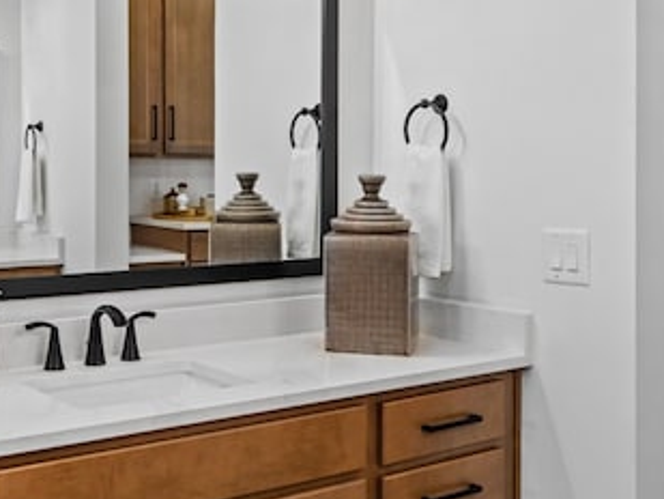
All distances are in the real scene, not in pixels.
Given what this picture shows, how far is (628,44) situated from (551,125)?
0.85ft

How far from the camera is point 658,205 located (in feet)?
7.66

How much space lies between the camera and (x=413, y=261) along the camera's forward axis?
97.3 inches

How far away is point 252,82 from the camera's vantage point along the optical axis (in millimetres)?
2555

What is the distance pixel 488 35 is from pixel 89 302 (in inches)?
46.4

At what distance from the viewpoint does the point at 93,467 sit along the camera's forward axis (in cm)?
173

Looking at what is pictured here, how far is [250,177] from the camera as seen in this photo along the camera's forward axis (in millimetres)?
2576

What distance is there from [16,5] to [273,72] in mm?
728

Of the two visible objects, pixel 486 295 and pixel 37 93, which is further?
pixel 486 295

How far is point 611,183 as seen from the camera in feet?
7.61

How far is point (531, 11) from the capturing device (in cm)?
244

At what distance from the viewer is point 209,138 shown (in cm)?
248

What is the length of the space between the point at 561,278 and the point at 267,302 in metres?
0.73

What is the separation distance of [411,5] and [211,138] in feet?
2.22

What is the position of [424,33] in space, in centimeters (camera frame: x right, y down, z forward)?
(24, -58, 268)

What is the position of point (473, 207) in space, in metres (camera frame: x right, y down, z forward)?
(0.36, -0.11, 2.60)

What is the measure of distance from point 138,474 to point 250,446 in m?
0.25

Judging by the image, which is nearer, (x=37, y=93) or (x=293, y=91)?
(x=37, y=93)

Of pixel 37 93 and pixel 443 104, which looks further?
pixel 443 104

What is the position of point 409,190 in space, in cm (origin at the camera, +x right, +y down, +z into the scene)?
(20, -15, 261)

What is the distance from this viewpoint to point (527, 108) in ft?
8.07
